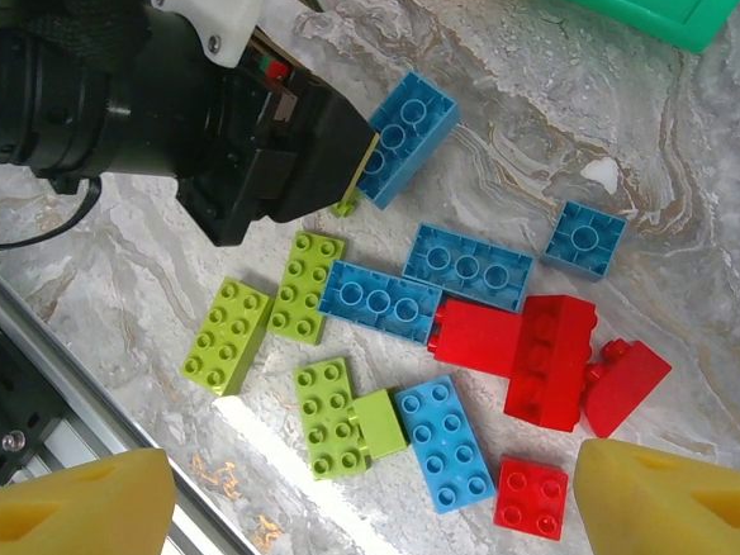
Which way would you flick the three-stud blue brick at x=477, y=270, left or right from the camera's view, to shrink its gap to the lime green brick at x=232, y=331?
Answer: left
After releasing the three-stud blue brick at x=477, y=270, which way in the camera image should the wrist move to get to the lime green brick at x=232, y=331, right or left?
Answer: left
